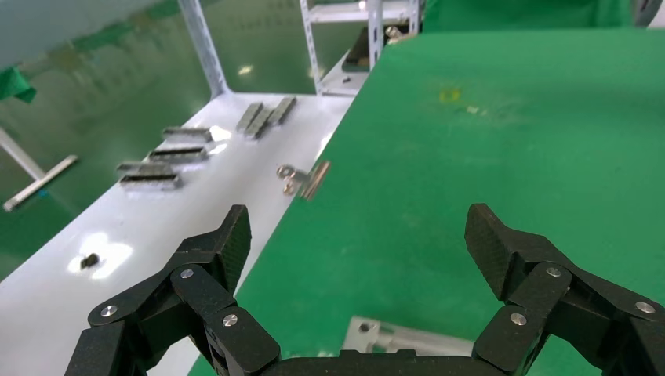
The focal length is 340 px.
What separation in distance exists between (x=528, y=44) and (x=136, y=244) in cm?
85.2

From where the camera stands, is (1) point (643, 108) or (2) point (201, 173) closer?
(1) point (643, 108)

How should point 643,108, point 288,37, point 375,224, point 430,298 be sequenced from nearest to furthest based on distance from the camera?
point 430,298 → point 375,224 → point 643,108 → point 288,37

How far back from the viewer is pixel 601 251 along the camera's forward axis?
1.085ft

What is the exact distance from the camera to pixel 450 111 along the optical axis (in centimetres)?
54.7

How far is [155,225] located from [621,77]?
85.1 centimetres

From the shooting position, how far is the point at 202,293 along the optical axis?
0.100 meters

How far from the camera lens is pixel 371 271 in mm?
342

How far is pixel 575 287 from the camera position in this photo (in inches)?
4.09

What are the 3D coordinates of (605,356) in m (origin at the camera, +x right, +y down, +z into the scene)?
(0.079, 0.047, 0.098)

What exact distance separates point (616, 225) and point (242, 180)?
1.950 ft

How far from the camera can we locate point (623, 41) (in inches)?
25.09

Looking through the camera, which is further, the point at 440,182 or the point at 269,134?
the point at 269,134

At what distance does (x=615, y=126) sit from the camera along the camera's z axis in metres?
0.467

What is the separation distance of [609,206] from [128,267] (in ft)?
2.274

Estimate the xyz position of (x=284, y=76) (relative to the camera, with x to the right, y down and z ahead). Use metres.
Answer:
(-0.385, -0.910, 2.673)

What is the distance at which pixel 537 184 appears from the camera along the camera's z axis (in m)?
0.407

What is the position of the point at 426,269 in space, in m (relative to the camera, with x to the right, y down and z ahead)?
(0.091, 0.077, 0.335)

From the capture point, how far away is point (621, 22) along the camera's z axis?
106.4 cm

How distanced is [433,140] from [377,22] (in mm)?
398

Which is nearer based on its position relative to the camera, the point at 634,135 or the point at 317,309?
the point at 317,309

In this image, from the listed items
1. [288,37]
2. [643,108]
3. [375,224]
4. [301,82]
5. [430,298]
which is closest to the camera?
[430,298]

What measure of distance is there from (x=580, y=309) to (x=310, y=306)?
25.5 cm
